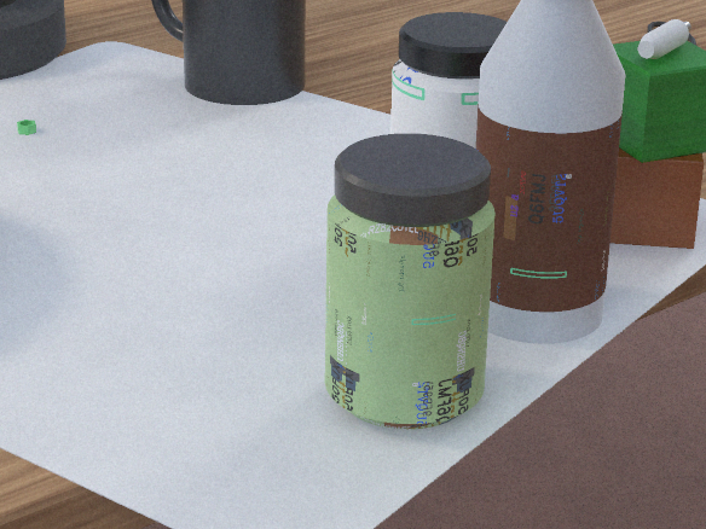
(1) How far away from the viewer does the block seen at column 672, row 102 sit?
Solution: 0.771 m
(2) Tell me how far into the scene the bottle seen at column 550, row 157 sits, measured from the camera.
Solution: 0.678 m
(3) Depth-wise, which is further back, the surface at column 172, row 29 or the jar seen at column 408, row 279?
Solution: the surface at column 172, row 29
(4) Estimate depth: the plug seen at column 664, row 39.
Solution: 0.772 m
(5) Depth difference? the surface at column 302, row 28 vs. the surface at column 313, row 320.
Solution: 0.240 m
(6) Say the depth of the surface at column 374, row 216.
Solution: 0.612 m
(7) The surface at column 665, row 172 farther than the surface at column 348, row 222 by?
Solution: 0.165 m
(8) Depth reading at the surface at column 308, row 304?
Solution: 0.743 m
